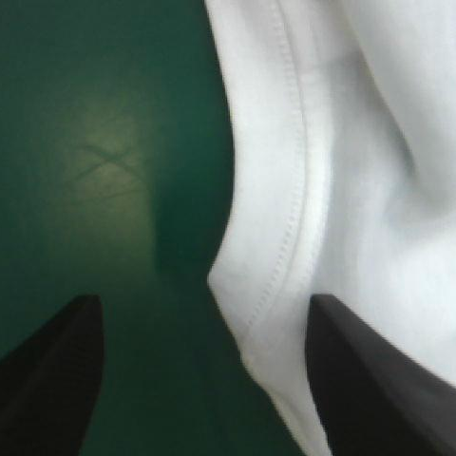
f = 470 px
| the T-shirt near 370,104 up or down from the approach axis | up |
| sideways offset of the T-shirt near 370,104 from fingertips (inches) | right 1.6 |
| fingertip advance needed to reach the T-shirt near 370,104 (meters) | 0.020 |
